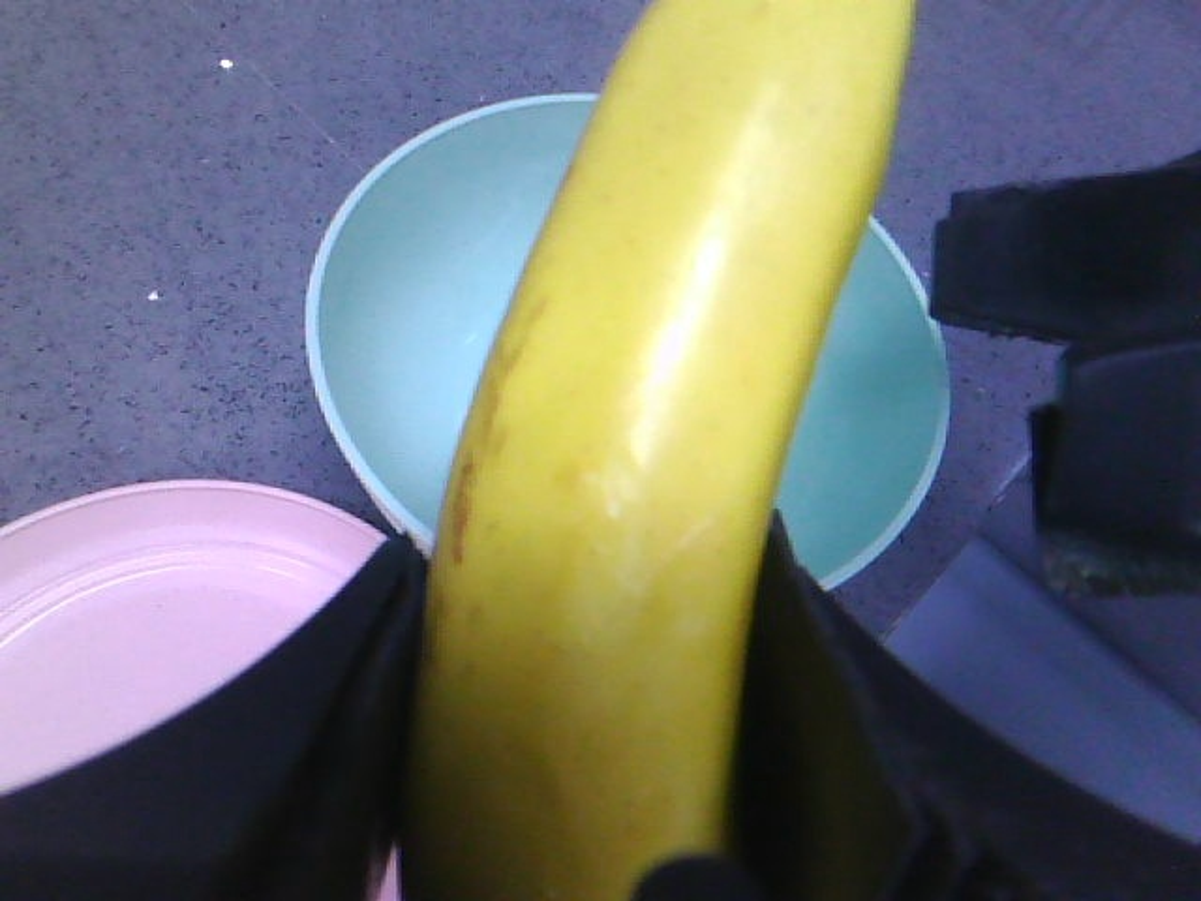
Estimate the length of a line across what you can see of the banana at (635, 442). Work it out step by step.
True size ≈ 3.6 cm
Endpoints: (473, 405), (778, 476)
Size in the image = √((778 - 473)² + (476 - 405)²) = 313 px
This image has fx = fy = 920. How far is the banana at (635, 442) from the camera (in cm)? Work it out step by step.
Depth = focal length × true size / size in the image = 920 × 3.6 / 313 = 10.6 cm
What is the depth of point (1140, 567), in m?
0.13
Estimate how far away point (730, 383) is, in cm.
10.1
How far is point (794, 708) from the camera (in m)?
0.10
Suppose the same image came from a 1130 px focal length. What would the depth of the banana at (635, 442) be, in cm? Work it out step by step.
Depth = focal length × true size / size in the image = 1130 × 3.6 / 313 = 13.0 cm
